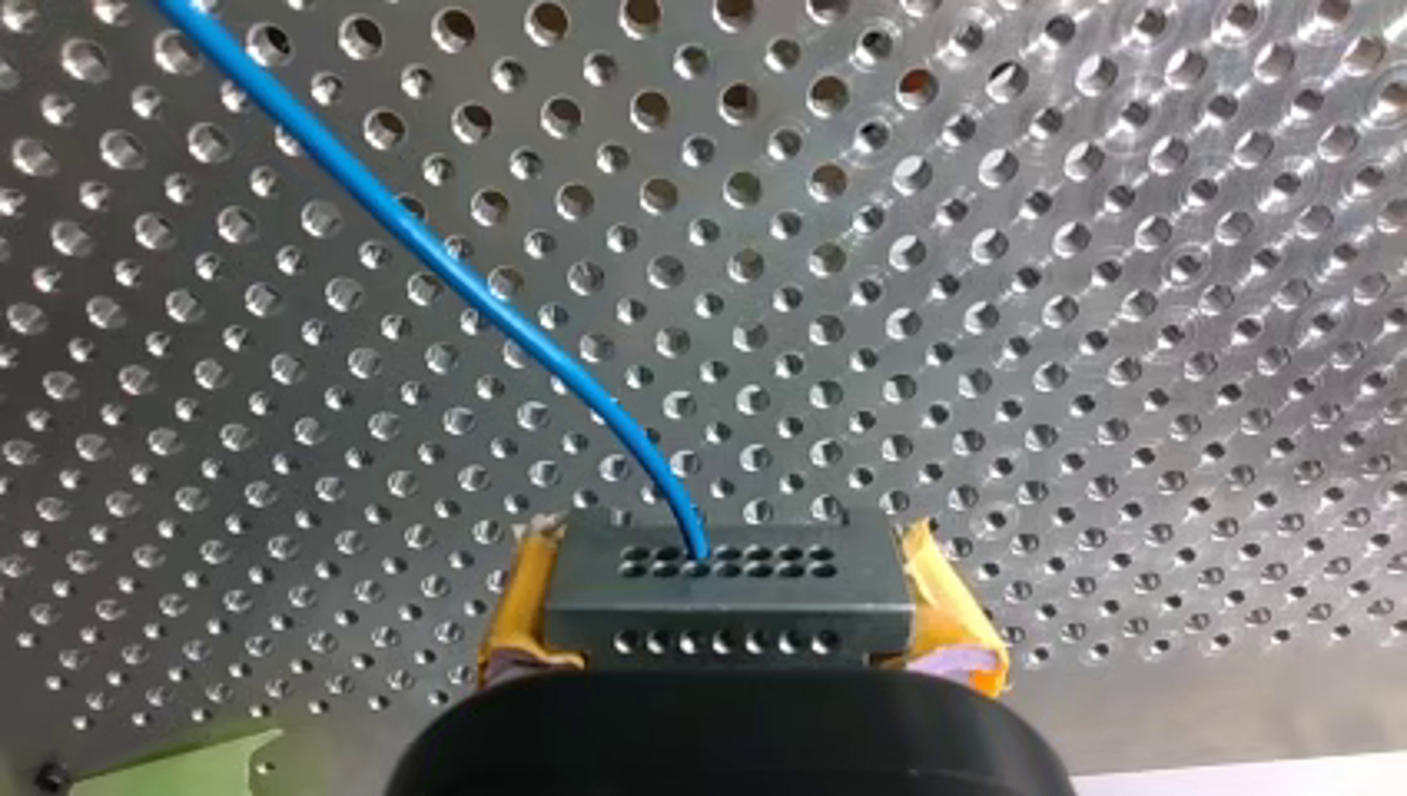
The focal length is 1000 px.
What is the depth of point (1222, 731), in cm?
36.4
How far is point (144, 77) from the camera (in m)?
0.22
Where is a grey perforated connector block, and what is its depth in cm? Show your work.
Position in the image: (794, 601)
Opposite edges: (552, 588), (907, 588)
Span in pixels = 907 - 552 = 355 px
Real span ≈ 4.0 cm
Distance from the camera = focal length * real span / span in pixels = 1000 * 4.0 / 355 = 11.3 cm
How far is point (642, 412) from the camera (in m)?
0.28
